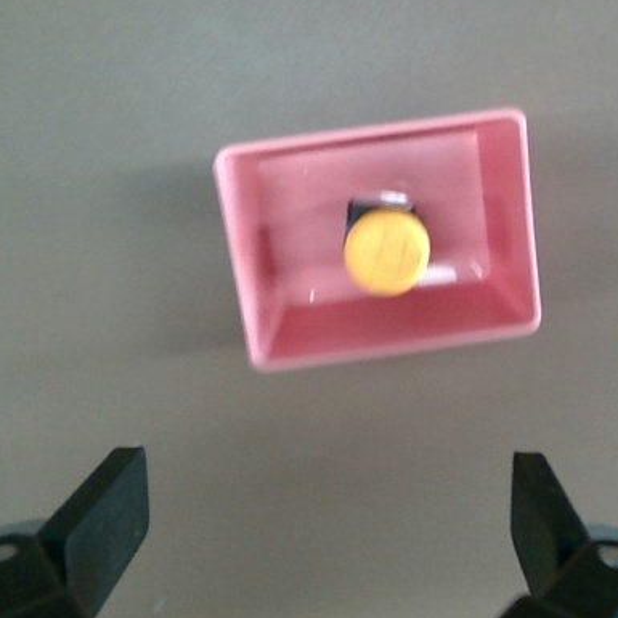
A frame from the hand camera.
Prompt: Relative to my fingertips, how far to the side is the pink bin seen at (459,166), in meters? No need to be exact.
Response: For the pink bin seen at (459,166): 0.06 meters right.

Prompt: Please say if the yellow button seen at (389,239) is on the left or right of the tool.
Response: Hmm, right.

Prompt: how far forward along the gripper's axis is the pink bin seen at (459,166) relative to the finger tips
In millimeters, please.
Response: About 206 millimeters.

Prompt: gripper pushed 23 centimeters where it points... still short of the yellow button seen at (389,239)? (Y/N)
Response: N

